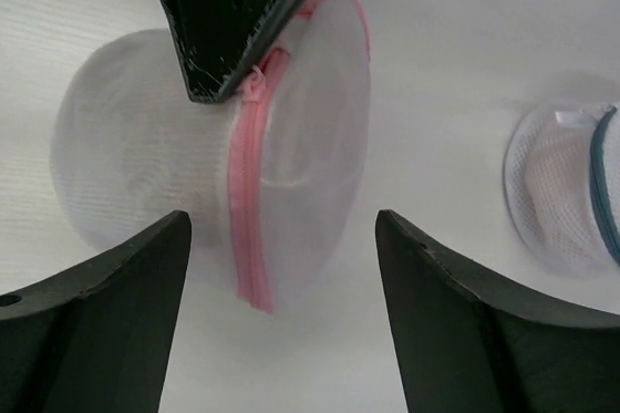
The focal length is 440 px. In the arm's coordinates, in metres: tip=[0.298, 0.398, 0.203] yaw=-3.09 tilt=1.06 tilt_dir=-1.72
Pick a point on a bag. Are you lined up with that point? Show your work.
Bag: at (577, 157)
Where the gripper would land if it went straight down: (280, 223)
Error right in the image: about 0.274 m
Error up in the image: about 0.054 m
Image right, in the arm's axes = (cos(yaw), sin(yaw)) = (cos(-3.09), sin(-3.09)) = (-0.999, -0.052)
Image up, in the arm's axes = (-sin(yaw), cos(yaw)) = (0.052, -0.999)
Move = error right * image right + error up * image up = 0.274 * (-0.999, -0.052) + 0.054 * (0.052, -0.999) = (-0.271, -0.068) m
New position = tip + move = (0.298, 0.398) + (-0.271, -0.068) = (0.027, 0.330) m
Distance to move = sqrt((-0.271)^2 + (-0.068)^2) = 0.279 m
Lined up (within 0.02 m)? 0.279 >= 0.02, so no
